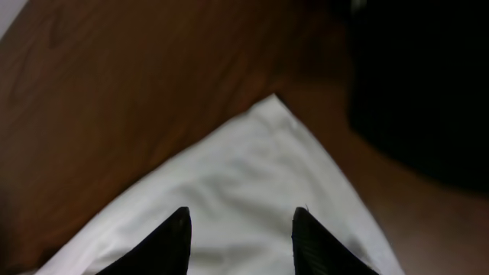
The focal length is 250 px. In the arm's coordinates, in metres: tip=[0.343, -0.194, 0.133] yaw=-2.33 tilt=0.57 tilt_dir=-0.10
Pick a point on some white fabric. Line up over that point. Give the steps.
White fabric: at (258, 171)
Going straight down, the gripper lands at: (299, 176)
Error right in the image ≈ -0.039 m
Error up in the image ≈ 0.003 m
Image right, in the arm's axes = (cos(yaw), sin(yaw)) = (cos(-2.33), sin(-2.33)) = (-0.688, -0.725)
Image up, in the arm's axes = (-sin(yaw), cos(yaw)) = (0.725, -0.688)
Move = error right · image right + error up · image up = -0.039 · (-0.688, -0.725) + 0.003 · (0.725, -0.688) = (0.029, 0.026) m
Goal = tip + move = (0.343, -0.194) + (0.029, 0.026) = (0.372, -0.168) m
Length of the move = √(0.029² + 0.026²) = 0.039 m
Lined up before moving (within 0.02 m)? 0.039 ≥ 0.02, so no
